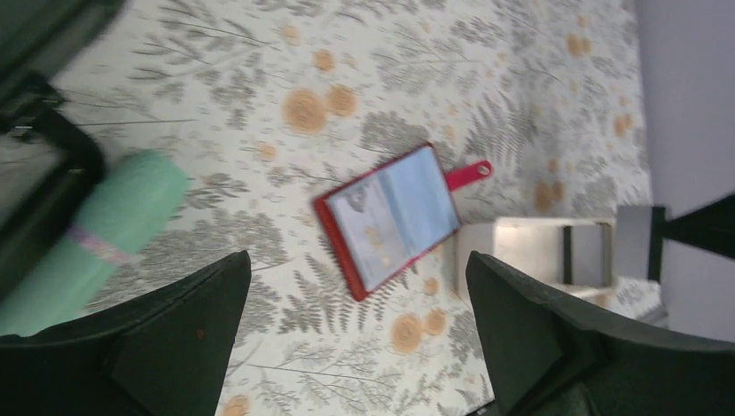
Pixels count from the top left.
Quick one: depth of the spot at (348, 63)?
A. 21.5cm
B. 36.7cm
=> B. 36.7cm
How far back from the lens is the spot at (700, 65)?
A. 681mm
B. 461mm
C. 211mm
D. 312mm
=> A. 681mm
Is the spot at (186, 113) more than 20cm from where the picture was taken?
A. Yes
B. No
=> A. Yes
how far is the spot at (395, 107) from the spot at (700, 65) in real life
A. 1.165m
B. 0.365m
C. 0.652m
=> C. 0.652m
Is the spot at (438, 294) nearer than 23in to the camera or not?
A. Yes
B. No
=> A. Yes
